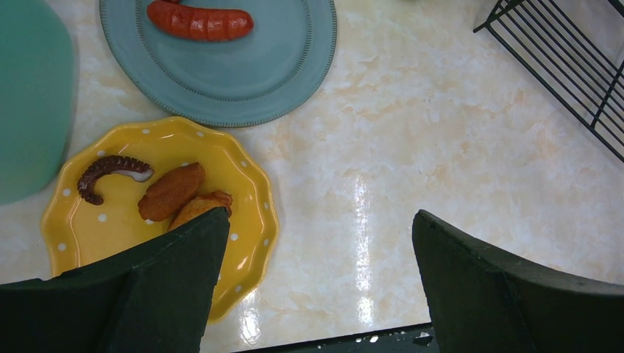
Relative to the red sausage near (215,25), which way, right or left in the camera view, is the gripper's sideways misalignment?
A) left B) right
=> B
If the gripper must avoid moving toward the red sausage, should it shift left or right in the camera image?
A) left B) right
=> B
